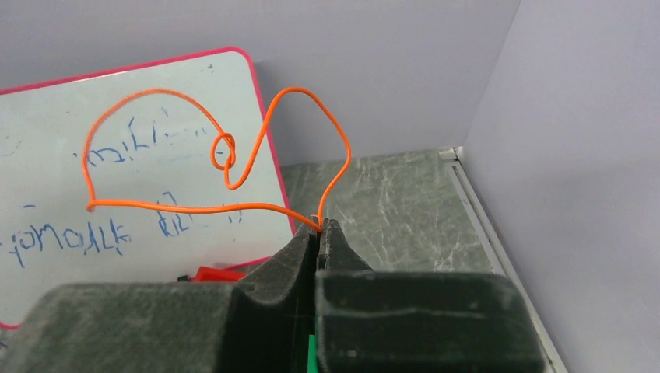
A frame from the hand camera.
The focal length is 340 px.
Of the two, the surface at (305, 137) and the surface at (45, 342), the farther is the surface at (305, 137).
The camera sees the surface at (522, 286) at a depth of 53 centimeters.
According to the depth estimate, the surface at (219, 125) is 45 centimeters from the camera.
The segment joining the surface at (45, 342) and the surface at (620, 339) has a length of 53 centimeters.
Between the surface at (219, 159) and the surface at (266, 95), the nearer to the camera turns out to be the surface at (219, 159).
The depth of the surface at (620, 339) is 39 centimeters.
